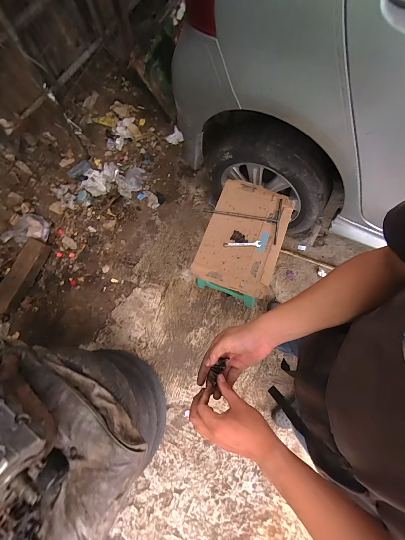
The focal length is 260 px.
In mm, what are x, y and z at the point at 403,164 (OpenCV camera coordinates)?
(680, -357, 868)

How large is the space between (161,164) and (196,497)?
1723mm

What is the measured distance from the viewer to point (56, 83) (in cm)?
125.8

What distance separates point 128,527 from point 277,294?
1235 mm

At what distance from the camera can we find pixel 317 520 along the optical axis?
1.030ft

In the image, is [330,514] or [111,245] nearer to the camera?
[330,514]

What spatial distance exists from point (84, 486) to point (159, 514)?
64.9cm

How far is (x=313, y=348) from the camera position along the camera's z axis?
1.647 ft

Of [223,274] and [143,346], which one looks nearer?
[223,274]

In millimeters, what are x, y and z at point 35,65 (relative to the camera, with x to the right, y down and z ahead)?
(-649, -797, 1001)

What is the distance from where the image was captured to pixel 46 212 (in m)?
1.434

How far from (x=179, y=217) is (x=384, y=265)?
4.081ft

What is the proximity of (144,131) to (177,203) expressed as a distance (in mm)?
520

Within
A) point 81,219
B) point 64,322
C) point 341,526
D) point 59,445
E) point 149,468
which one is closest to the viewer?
point 341,526

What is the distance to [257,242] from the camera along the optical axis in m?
0.968

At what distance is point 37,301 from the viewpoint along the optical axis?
1.403 m

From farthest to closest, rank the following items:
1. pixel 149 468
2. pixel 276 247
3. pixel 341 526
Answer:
1. pixel 149 468
2. pixel 276 247
3. pixel 341 526

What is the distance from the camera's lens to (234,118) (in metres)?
1.129

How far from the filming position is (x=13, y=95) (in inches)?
47.65

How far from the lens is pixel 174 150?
1.584m

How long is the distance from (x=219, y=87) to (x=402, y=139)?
24.38 inches

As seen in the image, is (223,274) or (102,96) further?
(102,96)

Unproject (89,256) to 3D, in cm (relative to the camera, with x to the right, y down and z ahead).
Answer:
(-64.4, -7.4, 145.9)
